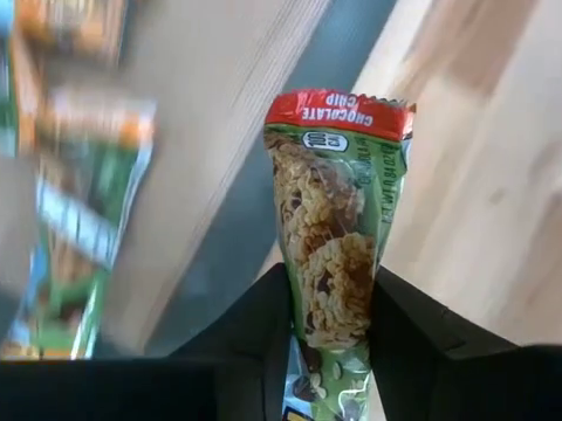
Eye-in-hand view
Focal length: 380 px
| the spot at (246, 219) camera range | 159 millimeters |
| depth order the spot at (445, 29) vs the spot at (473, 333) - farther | The spot at (445, 29) |
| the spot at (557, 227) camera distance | 173 millimeters |
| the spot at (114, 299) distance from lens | 150 millimeters |
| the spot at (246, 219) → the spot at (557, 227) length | 144 millimeters |
